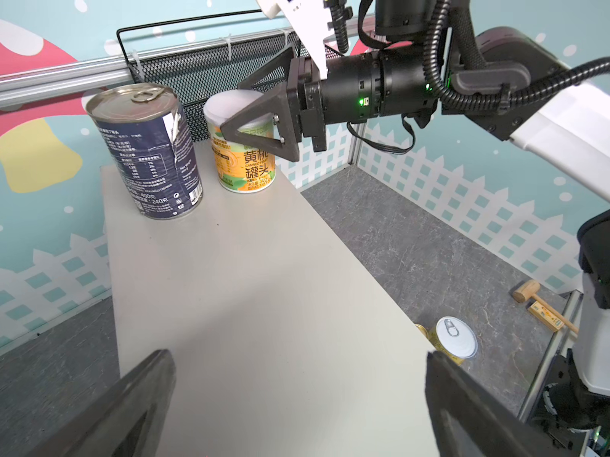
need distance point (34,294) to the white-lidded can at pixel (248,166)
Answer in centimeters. 57.9 cm
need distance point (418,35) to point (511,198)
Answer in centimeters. 66.0 cm
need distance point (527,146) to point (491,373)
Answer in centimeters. 48.5 cm
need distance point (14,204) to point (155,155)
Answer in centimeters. 40.9 cm
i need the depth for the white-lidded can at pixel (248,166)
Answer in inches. 11.2 in
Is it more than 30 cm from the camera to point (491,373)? yes
